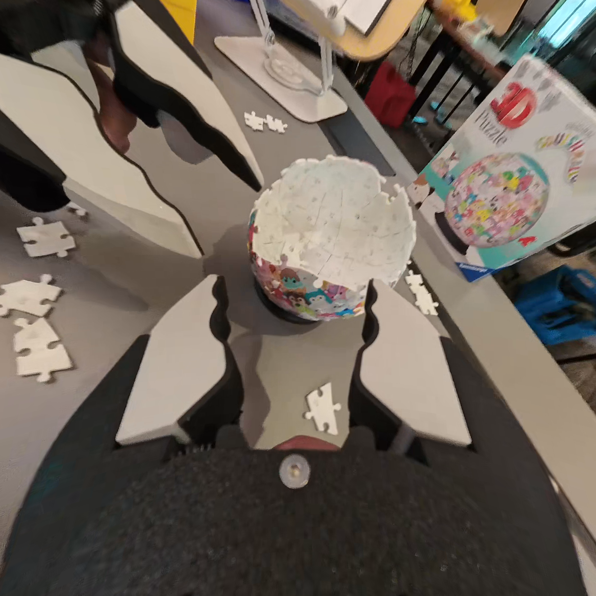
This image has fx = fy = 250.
farther of the puzzle box near column 503, row 180 and the spot at pixel column 35, row 66 ... puzzle box near column 503, row 180
farther of the spot at pixel column 134, row 27 and the spot at pixel column 429, row 113 ... spot at pixel column 429, row 113
farther of the spot at pixel column 160, row 62 and the spot at pixel column 13, row 418 ... spot at pixel column 13, row 418
farther of the spot at pixel column 402, row 345 and the spot at pixel column 419, row 182 ... spot at pixel column 419, row 182
Distance (the puzzle box near column 503, row 180, the spot at pixel column 35, row 66) (cm) ... 43.2
